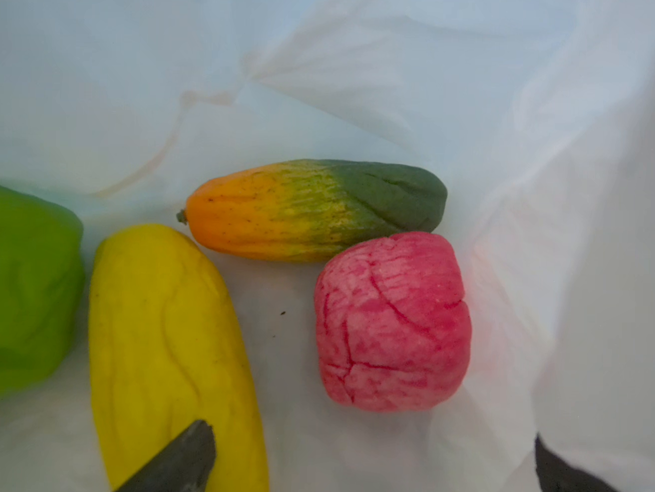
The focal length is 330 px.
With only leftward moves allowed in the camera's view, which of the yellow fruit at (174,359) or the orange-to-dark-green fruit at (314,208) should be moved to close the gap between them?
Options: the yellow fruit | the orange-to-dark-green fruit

the orange-to-dark-green fruit

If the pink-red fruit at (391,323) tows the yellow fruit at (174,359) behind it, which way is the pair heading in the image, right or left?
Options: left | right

right

